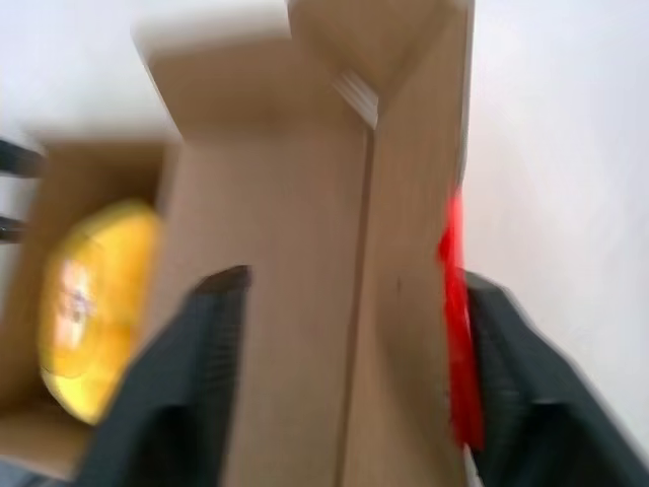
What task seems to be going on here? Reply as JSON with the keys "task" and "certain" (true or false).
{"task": "moving a flap of an open cardboard box, perhaps to close it", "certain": false}
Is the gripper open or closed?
The gripper is open, with its two dark fingers spread apart.
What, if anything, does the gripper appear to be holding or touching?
Its right finger appears to be touching or right beside a red strip at the edge of a cardboard flap.
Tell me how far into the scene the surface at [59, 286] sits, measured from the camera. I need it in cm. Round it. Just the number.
20
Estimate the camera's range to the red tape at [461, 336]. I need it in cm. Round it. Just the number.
7
